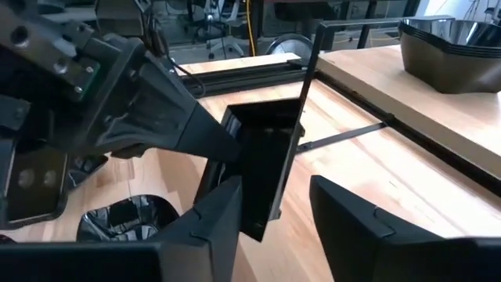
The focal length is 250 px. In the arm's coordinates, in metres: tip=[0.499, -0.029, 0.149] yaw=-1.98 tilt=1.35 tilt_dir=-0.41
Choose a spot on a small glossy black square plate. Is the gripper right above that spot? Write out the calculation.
Small glossy black square plate: at (266, 169)
Going straight down, the gripper lands at: (278, 198)
Error right in the picture ≈ -0.005 m
Error up in the picture ≈ 0.016 m
Picture right, in the arm's axes = (cos(yaw), sin(yaw)) = (cos(-1.98), sin(-1.98)) = (-0.398, -0.917)
Picture up, in the arm's axes = (-sin(yaw), cos(yaw)) = (0.917, -0.398)
Move = error right × picture right + error up × picture up = -0.005 × (-0.398, -0.917) + 0.016 × (0.917, -0.398) = (0.017, -0.002) m
Target = tip + move = (0.499, -0.029) + (0.017, -0.002) = (0.516, -0.031) m
Distance to move = √(0.017² + (-0.002)²) = 0.017 m
Lined up (within 0.02 m)? 0.017 < 0.02, so yes
